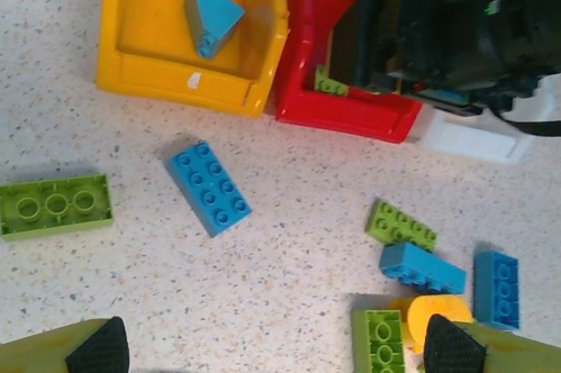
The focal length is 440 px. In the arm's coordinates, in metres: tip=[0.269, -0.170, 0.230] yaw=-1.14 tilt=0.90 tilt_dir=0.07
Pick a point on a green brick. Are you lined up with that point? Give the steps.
Green brick: at (51, 206)
Going straight down, the gripper lands at: (140, 341)
Offset right in the picture ≈ -0.064 m
Offset up in the picture ≈ 0.078 m
Picture right, in the arm's axes = (cos(yaw), sin(yaw)) = (cos(-1.14), sin(-1.14)) = (0.418, -0.909)
Picture up, in the arm's axes = (-sin(yaw), cos(yaw)) = (0.909, 0.418)
Move = offset right · picture right + offset up · picture up = -0.064 · (0.418, -0.909) + 0.078 · (0.909, 0.418) = (0.044, 0.091) m
Target = tip + move = (0.269, -0.170) + (0.044, 0.091) = (0.313, -0.079) m
Length of the move = √(0.044² + 0.091²) = 0.101 m
Lined up (within 0.02 m)? 0.101 ≥ 0.02, so no
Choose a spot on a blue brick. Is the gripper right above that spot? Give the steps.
Blue brick: at (196, 169)
Going straight down, the gripper lands at: (140, 341)
Offset right in the picture ≈ 0.024 m
Offset up in the picture ≈ 0.117 m
Picture right, in the arm's axes = (cos(yaw), sin(yaw)) = (cos(-1.14), sin(-1.14)) = (0.418, -0.909)
Picture up, in the arm's axes = (-sin(yaw), cos(yaw)) = (0.909, 0.418)
Move = offset right · picture right + offset up · picture up = 0.024 · (0.418, -0.909) + 0.117 · (0.909, 0.418) = (0.116, 0.027) m
Target = tip + move = (0.269, -0.170) + (0.116, 0.027) = (0.385, -0.143) m
Length of the move = √(0.116² + 0.027²) = 0.119 m
Lined up (within 0.02 m)? 0.119 ≥ 0.02, so no
